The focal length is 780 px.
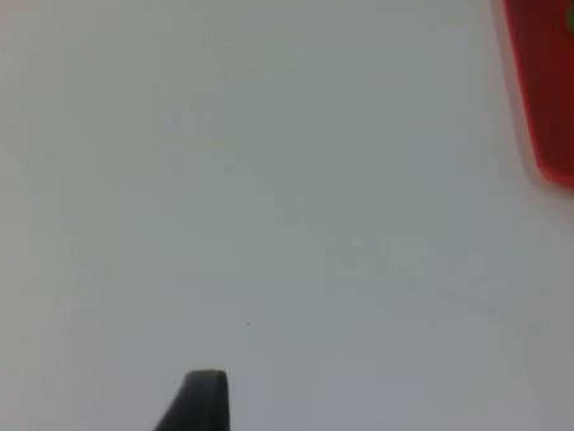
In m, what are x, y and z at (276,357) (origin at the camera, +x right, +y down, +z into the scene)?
(-0.006, 0.079, 0.436)

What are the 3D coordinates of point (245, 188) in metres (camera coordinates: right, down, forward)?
(-0.027, -0.018, 0.515)

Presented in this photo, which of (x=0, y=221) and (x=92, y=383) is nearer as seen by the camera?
(x=92, y=383)

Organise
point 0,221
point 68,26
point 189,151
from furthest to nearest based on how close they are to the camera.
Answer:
point 68,26
point 189,151
point 0,221

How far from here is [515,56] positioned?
1.852ft

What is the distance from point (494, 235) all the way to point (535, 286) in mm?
41

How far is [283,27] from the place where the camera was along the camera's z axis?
0.619m

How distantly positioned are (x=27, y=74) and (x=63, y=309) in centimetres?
22.3

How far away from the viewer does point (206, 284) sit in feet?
1.534

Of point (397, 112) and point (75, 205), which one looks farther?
point (397, 112)

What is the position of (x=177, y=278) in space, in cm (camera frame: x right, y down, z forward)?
(-6.6, 3.8, 47.2)

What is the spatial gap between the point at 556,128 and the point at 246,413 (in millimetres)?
287

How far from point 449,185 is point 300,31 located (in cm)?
18.8

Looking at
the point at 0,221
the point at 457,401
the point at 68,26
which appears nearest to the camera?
the point at 457,401

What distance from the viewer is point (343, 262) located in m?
0.475

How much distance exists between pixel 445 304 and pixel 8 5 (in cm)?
44.4

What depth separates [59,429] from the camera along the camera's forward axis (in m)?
0.413

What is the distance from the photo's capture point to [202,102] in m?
0.569

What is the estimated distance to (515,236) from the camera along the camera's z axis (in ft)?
1.586

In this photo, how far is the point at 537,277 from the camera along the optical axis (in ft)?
1.524

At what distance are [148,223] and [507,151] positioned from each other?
240 mm

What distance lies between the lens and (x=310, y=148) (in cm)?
53.5

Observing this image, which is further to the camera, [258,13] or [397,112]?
[258,13]
